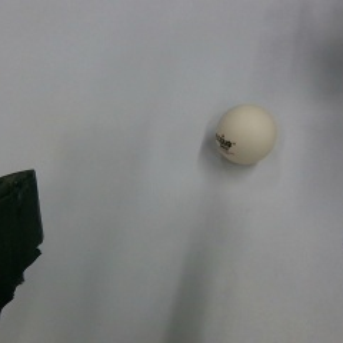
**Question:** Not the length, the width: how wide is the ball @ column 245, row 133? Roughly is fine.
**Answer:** Just about 4 centimetres.

